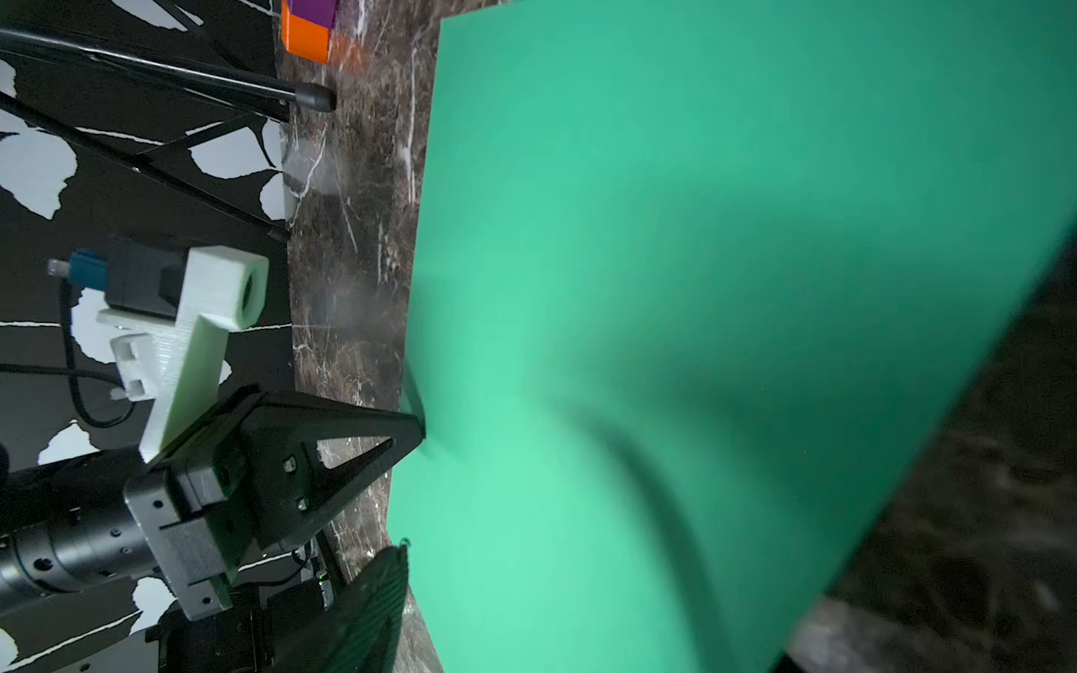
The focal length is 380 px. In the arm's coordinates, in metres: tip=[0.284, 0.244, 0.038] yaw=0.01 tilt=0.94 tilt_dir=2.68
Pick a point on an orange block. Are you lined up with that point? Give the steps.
Orange block: at (304, 38)
Spot straight below the gripper: (608, 521)
Error right in the picture ~ -0.289 m
Error up in the picture ~ 0.256 m
Picture right, in the arm's axes = (cos(yaw), sin(yaw)) = (cos(0.01), sin(0.01)) = (1.000, 0.010)
Picture up, in the arm's axes = (-sin(yaw), cos(yaw)) = (-0.010, 1.000)
Move = error right * picture right + error up * picture up = -0.289 * (1.000, 0.010) + 0.256 * (-0.010, 1.000) = (-0.292, 0.253) m
New position = tip + move = (0.284, 0.244) + (-0.292, 0.253) = (-0.008, 0.497) m
Distance to move = sqrt((-0.292)**2 + 0.253**2) = 0.386 m
Lined up (within 0.02 m)? 0.386 >= 0.02, so no
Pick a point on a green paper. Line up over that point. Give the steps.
Green paper: at (749, 206)
Spot straight below the gripper: (608, 521)
Error right in the picture ~ 0.036 m
Error up in the picture ~ 0.078 m
Picture right, in the arm's axes = (cos(yaw), sin(yaw)) = (cos(0.01), sin(0.01)) = (1.000, 0.010)
Picture up, in the arm's axes = (-sin(yaw), cos(yaw)) = (-0.010, 1.000)
Move = error right * picture right + error up * picture up = 0.036 * (1.000, 0.010) + 0.078 * (-0.010, 1.000) = (0.035, 0.078) m
New position = tip + move = (0.284, 0.244) + (0.035, 0.078) = (0.319, 0.322) m
Distance to move = sqrt(0.035**2 + 0.078**2) = 0.085 m
Lined up already (within 0.02 m)? 0.085 >= 0.02, so no
